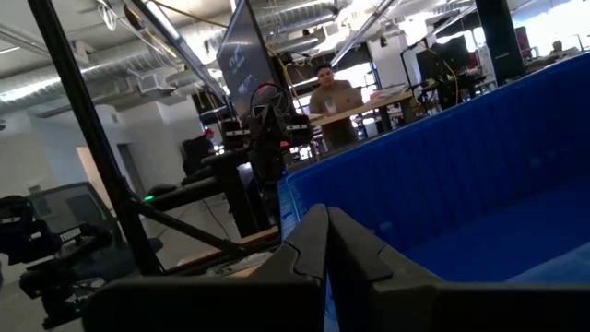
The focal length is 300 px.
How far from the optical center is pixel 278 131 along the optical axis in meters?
0.635

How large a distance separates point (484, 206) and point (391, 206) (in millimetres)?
181

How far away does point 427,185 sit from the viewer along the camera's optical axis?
0.553 meters

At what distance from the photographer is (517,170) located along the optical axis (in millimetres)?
570

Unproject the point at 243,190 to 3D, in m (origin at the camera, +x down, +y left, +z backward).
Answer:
(0.085, 0.194, -1.104)

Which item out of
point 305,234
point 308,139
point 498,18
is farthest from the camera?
point 498,18

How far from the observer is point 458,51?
3634 millimetres

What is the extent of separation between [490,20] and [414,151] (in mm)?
1970

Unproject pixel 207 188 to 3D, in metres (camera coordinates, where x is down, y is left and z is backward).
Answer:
(0.082, 0.341, -1.154)

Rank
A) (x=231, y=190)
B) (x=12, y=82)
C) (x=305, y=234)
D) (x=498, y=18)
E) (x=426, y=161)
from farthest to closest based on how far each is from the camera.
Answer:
(x=12, y=82) > (x=498, y=18) > (x=231, y=190) > (x=426, y=161) > (x=305, y=234)

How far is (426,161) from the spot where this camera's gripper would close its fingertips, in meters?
0.500

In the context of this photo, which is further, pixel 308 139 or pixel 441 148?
pixel 308 139

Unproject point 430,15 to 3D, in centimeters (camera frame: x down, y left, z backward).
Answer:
(-255.5, -225.8, -498.6)

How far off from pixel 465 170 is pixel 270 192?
1.368 ft

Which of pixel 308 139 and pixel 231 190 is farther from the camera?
pixel 231 190

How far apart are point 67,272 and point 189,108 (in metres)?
4.405

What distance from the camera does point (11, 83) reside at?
3580 millimetres

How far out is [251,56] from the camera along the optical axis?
124.6 centimetres

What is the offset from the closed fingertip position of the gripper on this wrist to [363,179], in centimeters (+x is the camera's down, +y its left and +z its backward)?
(0.3, -11.1, -43.3)

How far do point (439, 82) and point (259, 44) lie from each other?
10.423 ft

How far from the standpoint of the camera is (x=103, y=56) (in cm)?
359.5

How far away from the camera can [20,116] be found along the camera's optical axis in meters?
3.789

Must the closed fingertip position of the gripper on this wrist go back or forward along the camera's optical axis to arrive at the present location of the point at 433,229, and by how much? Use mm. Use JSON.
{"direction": "forward", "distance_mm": 439}

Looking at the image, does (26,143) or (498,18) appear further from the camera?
(26,143)

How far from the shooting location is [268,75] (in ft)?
3.782

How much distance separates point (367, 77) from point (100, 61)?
3.989 metres

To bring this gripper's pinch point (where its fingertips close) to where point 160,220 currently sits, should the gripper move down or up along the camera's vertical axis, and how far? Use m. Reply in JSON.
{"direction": "down", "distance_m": 0.113}
